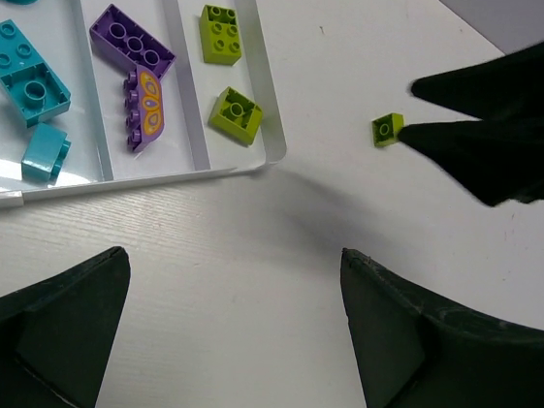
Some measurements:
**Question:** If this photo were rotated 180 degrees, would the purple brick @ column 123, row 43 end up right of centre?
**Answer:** yes

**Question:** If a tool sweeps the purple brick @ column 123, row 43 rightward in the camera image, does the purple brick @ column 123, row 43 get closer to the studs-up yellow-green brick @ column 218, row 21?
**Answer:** yes

